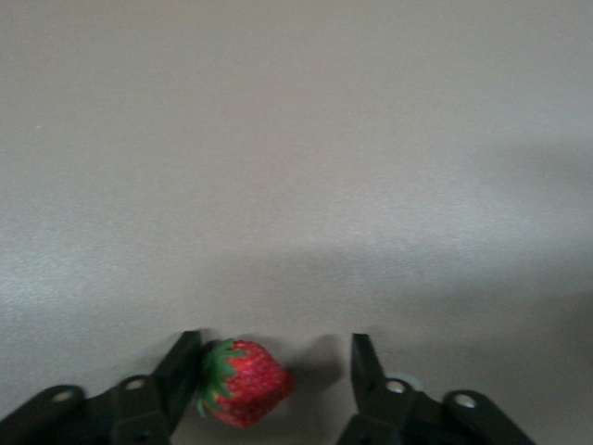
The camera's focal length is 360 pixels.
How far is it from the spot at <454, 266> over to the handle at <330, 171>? not visible
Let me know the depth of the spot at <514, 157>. around 199 millimeters
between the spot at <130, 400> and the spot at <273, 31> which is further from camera the spot at <273, 31>
